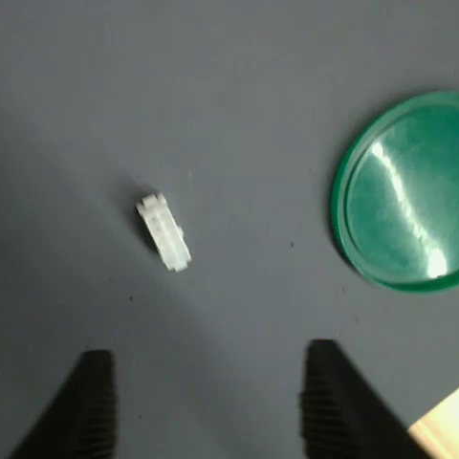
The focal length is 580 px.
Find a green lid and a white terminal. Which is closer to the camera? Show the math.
Green lid: at (411, 190), depth ≈ 25.0 cm
White terminal: at (163, 231), depth ≈ 22.1 cm
Depths: 22.1 < 25.0
Answer: white terminal
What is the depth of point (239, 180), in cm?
24.1
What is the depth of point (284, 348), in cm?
26.2
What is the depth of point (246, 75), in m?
0.231
